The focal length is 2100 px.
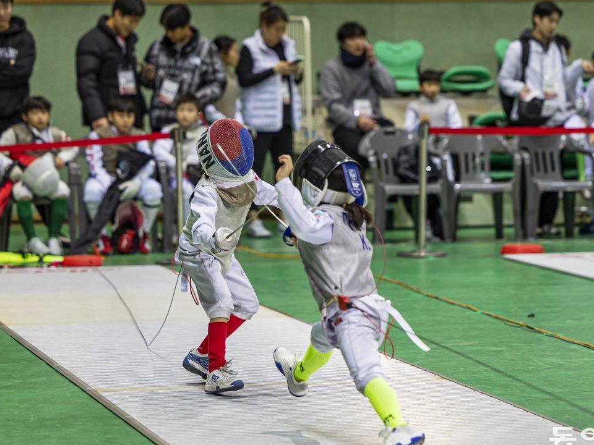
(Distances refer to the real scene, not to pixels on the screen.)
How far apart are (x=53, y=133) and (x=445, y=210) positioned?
411cm

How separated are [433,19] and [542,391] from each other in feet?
61.7

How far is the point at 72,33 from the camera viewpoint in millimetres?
25841

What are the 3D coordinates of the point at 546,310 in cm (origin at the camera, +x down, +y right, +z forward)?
(52, 147, 1235)

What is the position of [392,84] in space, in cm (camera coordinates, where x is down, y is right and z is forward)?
(-141, 98, 2140)

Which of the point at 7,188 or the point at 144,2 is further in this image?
the point at 144,2

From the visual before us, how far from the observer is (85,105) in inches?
742

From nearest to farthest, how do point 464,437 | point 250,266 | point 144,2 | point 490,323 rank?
1. point 464,437
2. point 490,323
3. point 250,266
4. point 144,2

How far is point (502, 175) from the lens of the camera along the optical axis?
21837 millimetres

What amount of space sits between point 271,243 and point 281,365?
1181 cm

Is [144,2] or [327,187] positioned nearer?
[327,187]

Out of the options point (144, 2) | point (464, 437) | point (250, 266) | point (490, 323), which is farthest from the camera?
point (144, 2)

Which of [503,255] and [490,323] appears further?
[503,255]

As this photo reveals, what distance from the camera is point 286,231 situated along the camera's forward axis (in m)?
7.86

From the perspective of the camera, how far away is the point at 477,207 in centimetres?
2431

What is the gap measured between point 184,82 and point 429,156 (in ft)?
9.49

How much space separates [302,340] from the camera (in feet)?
34.0

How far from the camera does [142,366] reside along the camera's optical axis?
30.9ft

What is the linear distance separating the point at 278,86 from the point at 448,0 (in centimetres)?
715

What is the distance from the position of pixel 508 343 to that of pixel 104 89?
958 cm

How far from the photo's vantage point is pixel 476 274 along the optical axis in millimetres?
15526

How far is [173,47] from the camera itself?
63.6 ft

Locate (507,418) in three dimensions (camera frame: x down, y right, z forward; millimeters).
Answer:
(705, 756, 7540)
